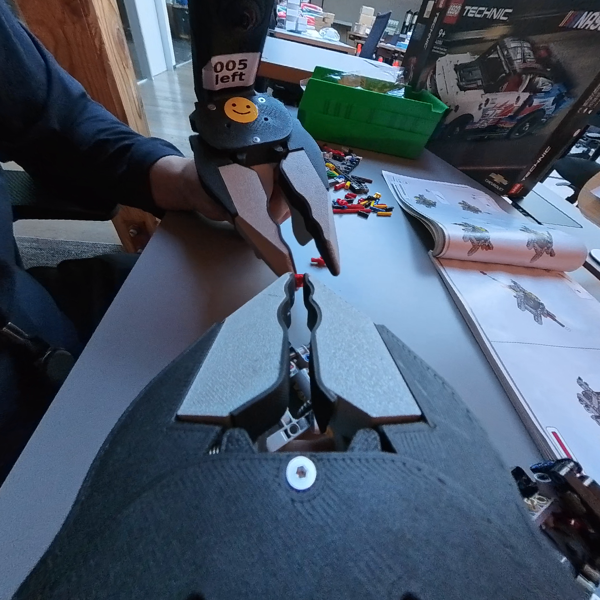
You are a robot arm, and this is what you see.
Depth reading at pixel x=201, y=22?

14 centimetres

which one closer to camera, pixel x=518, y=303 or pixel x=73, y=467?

pixel x=73, y=467

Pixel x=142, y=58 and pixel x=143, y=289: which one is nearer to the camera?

pixel x=143, y=289

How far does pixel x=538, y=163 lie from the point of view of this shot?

46 centimetres

